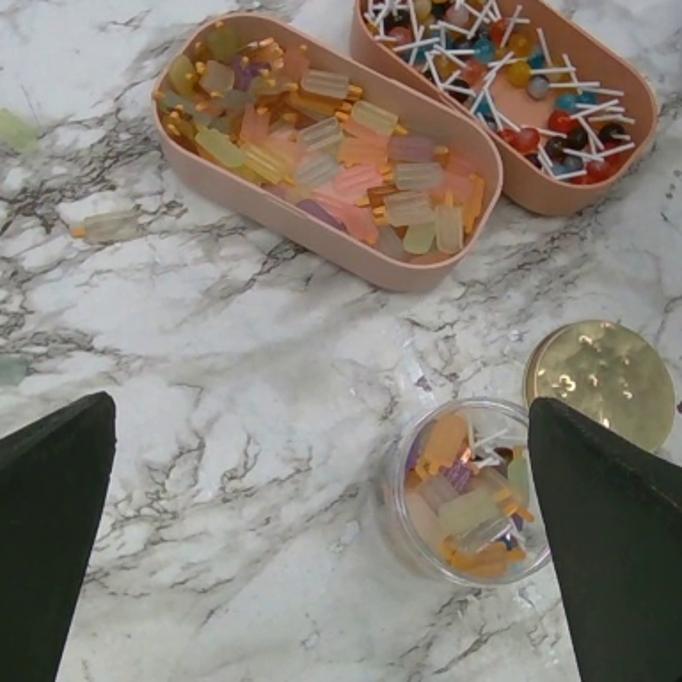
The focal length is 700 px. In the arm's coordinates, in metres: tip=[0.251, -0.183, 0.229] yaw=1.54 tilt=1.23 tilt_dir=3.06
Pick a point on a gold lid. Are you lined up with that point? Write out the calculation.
Gold lid: pixel (601, 384)
Where the gripper would land if lowered straight down: (280, 510)
Error right in the picture ≈ 0.173 m
Error up in the picture ≈ 0.068 m
Picture right, in the arm's axes = (cos(yaw), sin(yaw)) = (cos(1.54), sin(1.54)) = (0.031, 1.000)
Picture up, in the arm's axes = (-sin(yaw), cos(yaw)) = (-1.000, 0.031)
Move = error right × picture right + error up × picture up = 0.173 × (0.031, 1.000) + 0.068 × (-1.000, 0.031) = (-0.063, 0.175) m
Target = tip + move = (0.251, -0.183) + (-0.063, 0.175) = (0.188, -0.008) m
Distance to move = √((-0.063)² + 0.175²) = 0.186 m
Lined up (within 0.02 m)? 0.186 ≥ 0.02, so no
